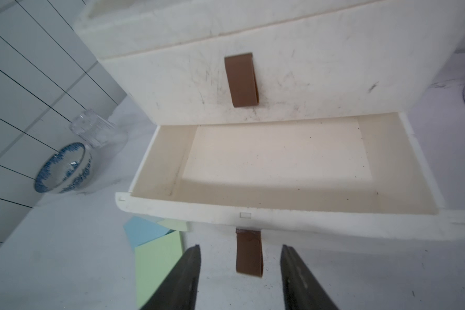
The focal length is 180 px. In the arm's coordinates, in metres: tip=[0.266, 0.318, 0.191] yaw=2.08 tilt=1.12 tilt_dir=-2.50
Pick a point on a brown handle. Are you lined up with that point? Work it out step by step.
Brown handle: at (249, 251)
Spot straight below the gripper: (259, 268)
Offset right in the image ≈ -0.006 m
Offset up in the image ≈ 0.010 m
Image right, in the arm's axes = (cos(yaw), sin(yaw)) = (cos(2.08), sin(2.08)) = (-0.487, 0.873)
Image up, in the arm's axes = (-sin(yaw), cos(yaw)) = (-0.873, -0.487)
Move = offset right * image right + offset up * image up = -0.006 * (-0.487, 0.873) + 0.010 * (-0.873, -0.487) = (-0.006, -0.010) m
New position = tip + move = (0.266, 0.318) + (-0.006, -0.010) = (0.260, 0.308) m
Length of the move = sqrt((-0.006)^2 + (-0.010)^2) = 0.012 m
Lined up (within 0.02 m)? 0.012 < 0.02, so yes
